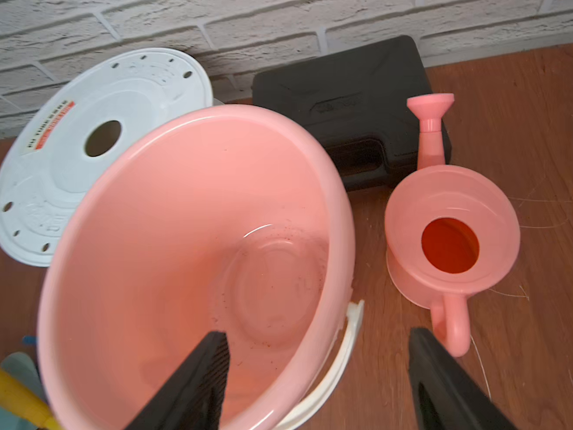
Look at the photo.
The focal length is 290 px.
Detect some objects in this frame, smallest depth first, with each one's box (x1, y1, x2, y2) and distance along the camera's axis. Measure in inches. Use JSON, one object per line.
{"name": "pink watering can", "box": [385, 94, 520, 357], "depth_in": 8.8}
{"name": "black plastic case", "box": [252, 36, 432, 190], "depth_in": 14.4}

